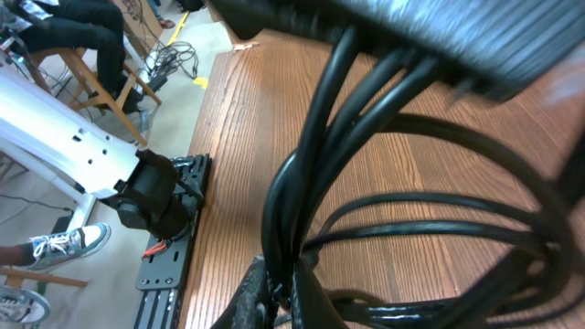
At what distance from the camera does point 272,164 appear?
approx. 0.545 m

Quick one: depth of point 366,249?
approx. 0.413 m

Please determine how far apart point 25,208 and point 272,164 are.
approx. 2.155 m

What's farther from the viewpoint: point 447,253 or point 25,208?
point 25,208

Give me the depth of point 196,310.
approx. 0.408 m

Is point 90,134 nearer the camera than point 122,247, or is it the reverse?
point 90,134

